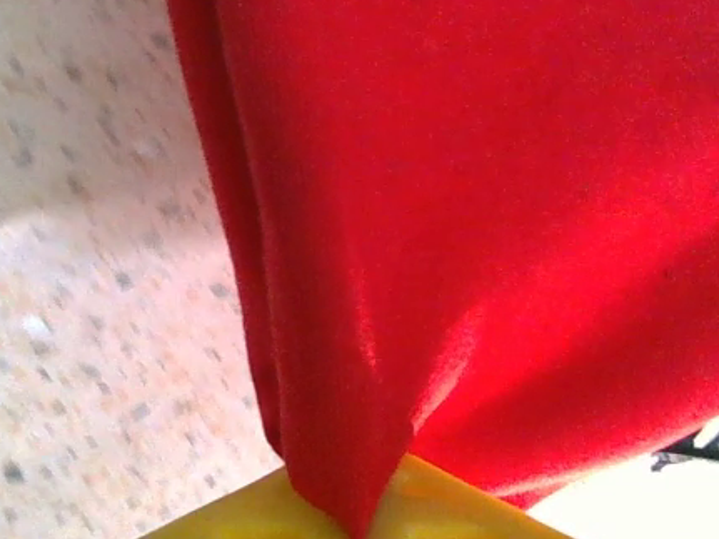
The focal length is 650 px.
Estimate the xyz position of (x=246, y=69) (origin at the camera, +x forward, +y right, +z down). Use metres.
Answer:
(0.094, -0.017, -0.029)

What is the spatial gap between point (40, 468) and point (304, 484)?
0.303 feet

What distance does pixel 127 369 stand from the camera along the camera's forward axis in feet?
0.474

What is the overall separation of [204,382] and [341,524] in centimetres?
9.7

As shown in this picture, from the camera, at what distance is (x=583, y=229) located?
0.142 metres

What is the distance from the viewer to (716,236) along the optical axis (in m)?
0.163

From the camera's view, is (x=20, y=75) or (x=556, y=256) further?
(x=556, y=256)

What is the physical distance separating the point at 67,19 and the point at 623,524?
440mm

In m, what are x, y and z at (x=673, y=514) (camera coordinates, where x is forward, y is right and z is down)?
(0.494, 0.237, 0.185)

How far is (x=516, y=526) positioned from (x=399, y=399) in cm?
2.7

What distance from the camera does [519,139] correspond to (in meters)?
0.132

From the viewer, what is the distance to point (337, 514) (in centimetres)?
7.2

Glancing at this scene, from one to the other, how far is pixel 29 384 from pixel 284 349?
0.076 meters

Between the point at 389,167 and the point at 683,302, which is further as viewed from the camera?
the point at 683,302

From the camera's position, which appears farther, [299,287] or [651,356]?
[651,356]

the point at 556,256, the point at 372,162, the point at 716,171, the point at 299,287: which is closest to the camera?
the point at 299,287

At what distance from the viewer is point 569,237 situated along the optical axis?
0.460 ft

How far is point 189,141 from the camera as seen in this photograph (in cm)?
13.0

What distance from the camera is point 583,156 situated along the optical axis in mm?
140

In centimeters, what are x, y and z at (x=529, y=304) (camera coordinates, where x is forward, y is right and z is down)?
(13.4, 3.5, 0.7)

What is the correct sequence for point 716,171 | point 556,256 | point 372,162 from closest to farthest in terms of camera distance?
point 372,162 → point 556,256 → point 716,171

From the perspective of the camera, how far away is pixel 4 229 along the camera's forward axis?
4.55 inches

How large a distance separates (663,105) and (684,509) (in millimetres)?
461
